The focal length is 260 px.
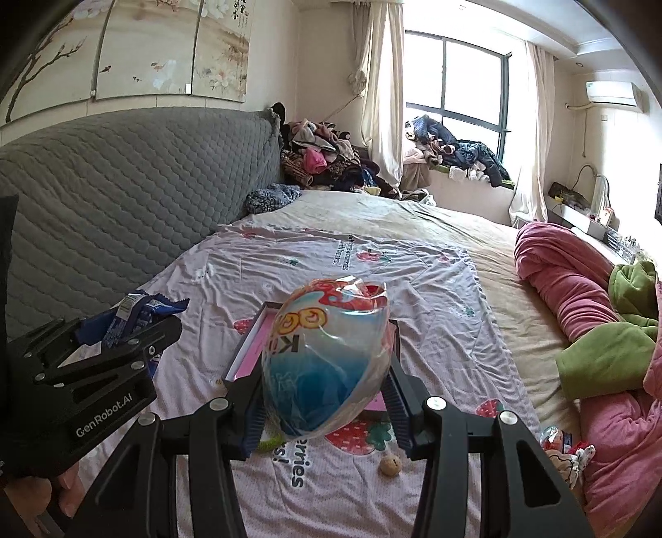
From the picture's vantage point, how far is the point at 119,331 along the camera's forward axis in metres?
0.129

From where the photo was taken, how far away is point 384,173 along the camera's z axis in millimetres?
2158

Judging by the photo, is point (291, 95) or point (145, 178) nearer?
point (145, 178)

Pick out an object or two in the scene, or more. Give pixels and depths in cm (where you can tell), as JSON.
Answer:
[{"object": "green strip", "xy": [271, 442], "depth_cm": 31.5}, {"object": "clear bag", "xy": [327, 356]}, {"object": "small tan ball", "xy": [390, 464], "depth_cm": 28.4}, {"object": "small packet", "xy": [555, 438]}, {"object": "pink quilt", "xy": [579, 290]}, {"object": "green blanket", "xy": [612, 356]}]

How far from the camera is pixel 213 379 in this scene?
0.417 metres

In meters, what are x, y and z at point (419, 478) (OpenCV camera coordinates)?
(0.131, 0.272, 0.276)

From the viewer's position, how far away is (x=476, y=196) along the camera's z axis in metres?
2.336

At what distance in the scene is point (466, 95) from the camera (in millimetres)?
2178

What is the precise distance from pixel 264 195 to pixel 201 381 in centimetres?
110.8

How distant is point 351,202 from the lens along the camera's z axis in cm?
142.7

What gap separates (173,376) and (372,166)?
2170mm

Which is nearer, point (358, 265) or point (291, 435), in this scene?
point (291, 435)

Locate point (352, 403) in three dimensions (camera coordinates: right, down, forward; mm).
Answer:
(8, 36, 76)

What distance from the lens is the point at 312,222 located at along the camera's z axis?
43.46 inches

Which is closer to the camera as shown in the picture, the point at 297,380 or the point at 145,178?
the point at 297,380

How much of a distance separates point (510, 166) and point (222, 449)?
3578 mm

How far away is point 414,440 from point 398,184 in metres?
2.411

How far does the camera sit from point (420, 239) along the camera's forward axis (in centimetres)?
99.5
